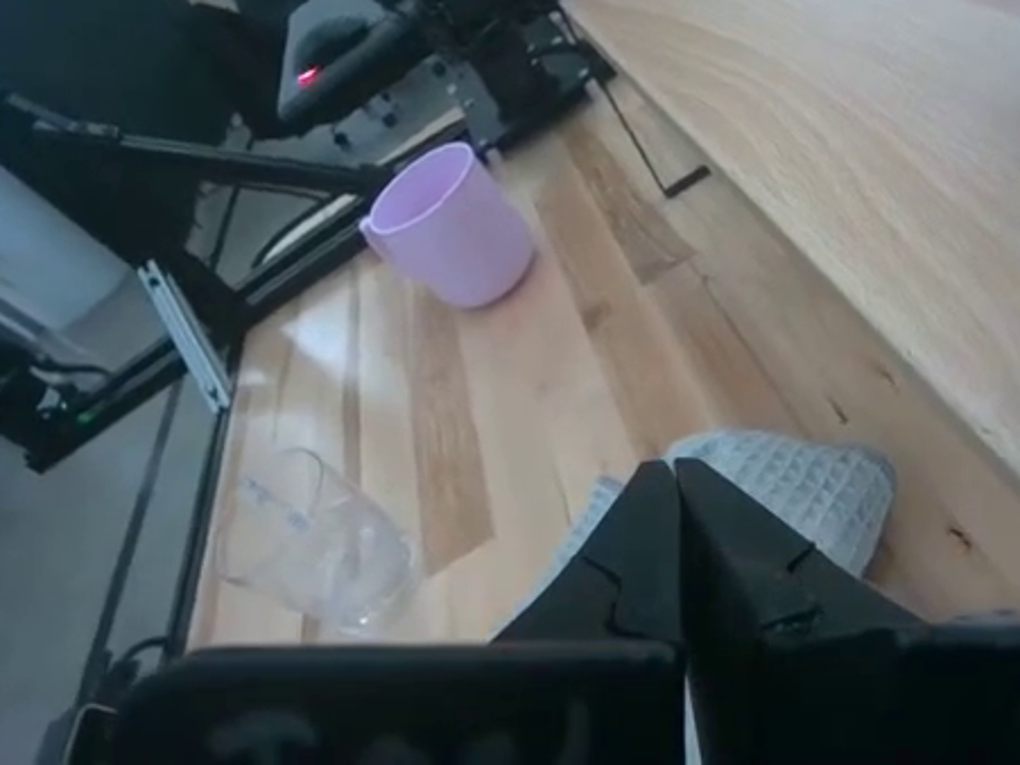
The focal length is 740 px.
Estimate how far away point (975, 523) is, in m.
0.27
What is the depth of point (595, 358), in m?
0.44
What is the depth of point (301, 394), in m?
0.60
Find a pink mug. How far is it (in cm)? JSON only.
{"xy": [444, 229], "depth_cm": 47.4}
